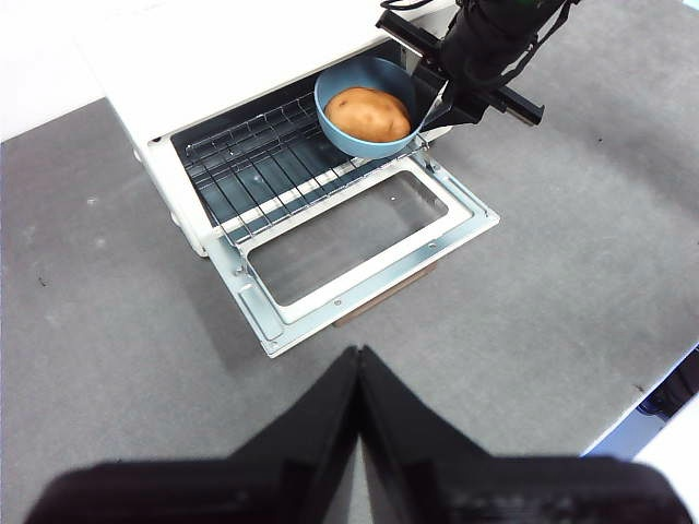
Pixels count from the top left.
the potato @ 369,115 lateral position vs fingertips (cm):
right 1.1
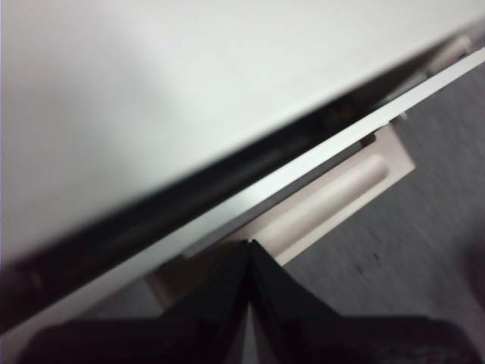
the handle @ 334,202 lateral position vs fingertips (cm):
right 3.6
